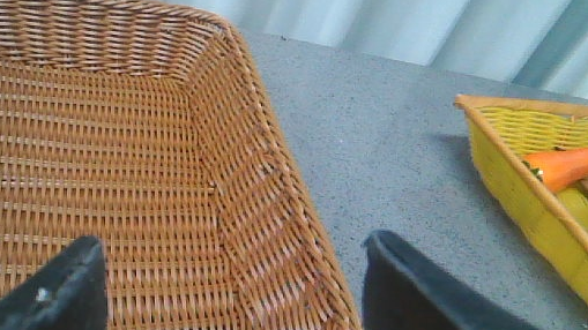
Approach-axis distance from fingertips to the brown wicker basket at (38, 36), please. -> about 13.7 inches
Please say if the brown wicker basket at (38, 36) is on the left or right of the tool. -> left
